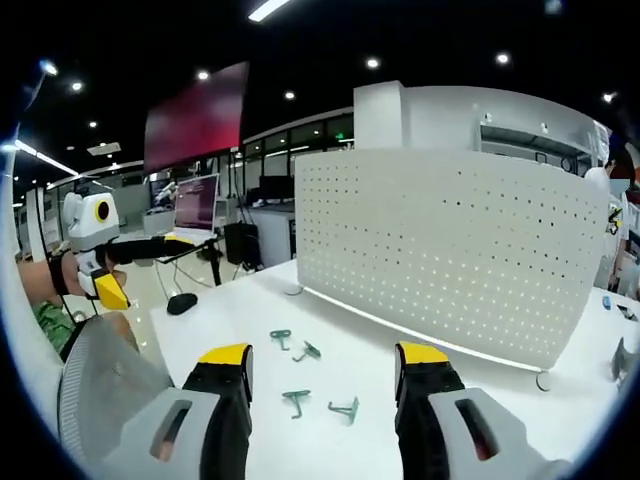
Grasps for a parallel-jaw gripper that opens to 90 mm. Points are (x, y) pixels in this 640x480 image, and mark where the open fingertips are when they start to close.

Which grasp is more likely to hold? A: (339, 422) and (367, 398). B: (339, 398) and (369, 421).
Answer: B

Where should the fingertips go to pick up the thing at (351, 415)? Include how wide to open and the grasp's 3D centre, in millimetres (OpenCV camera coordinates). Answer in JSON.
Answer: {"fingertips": [[337, 407], [364, 412]], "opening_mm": 41, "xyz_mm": [40, 232, 233]}

